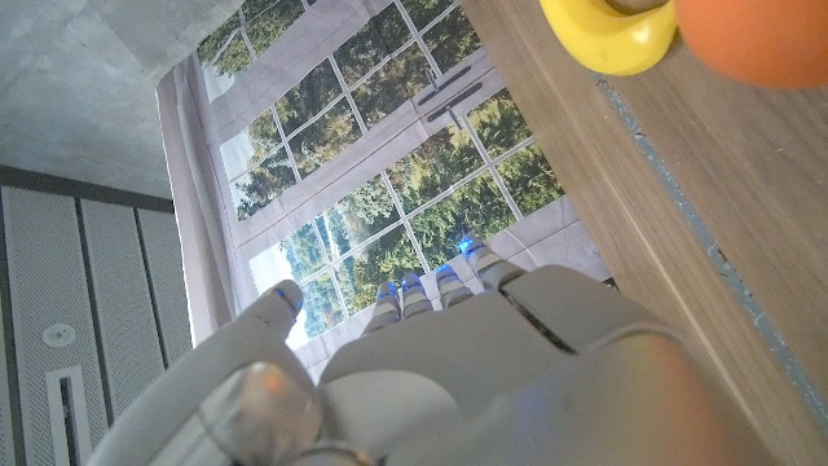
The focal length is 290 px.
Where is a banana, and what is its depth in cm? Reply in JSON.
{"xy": [608, 31], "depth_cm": 20.3}
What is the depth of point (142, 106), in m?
1.036
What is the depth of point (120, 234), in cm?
123.9
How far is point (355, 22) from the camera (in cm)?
70.8
